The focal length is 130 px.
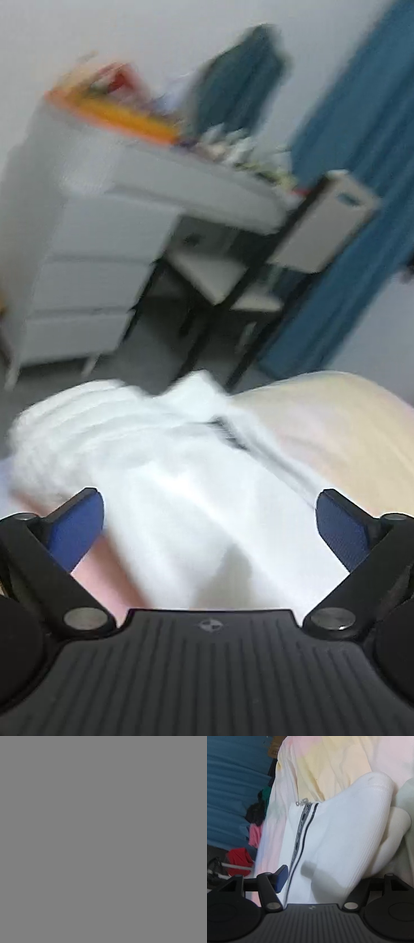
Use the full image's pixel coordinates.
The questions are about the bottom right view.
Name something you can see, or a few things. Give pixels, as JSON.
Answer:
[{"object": "small metal clasp", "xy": [301, 801]}, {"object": "garment", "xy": [342, 832]}, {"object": "black-striped band", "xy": [301, 832]}]

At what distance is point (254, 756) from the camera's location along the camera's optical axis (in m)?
1.18

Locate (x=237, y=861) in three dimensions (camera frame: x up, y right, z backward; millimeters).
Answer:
(-227, -751, -1210)

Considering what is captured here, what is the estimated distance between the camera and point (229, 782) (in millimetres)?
1178

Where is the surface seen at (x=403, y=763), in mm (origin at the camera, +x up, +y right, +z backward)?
(76, 93, -92)

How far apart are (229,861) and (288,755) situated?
4.019ft

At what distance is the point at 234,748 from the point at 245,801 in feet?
2.21

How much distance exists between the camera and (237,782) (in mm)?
1213

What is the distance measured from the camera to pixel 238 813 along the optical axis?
1.36 meters

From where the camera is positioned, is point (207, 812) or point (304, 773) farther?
point (207, 812)

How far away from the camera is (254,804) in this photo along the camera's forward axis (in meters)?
1.19

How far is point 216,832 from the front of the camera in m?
1.29

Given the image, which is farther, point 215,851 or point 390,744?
point 215,851

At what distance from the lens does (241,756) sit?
111.2 centimetres

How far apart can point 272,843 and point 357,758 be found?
301 millimetres

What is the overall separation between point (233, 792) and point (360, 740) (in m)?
1.51

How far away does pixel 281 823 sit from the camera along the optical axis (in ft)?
1.09

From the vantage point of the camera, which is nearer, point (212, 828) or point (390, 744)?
point (390, 744)
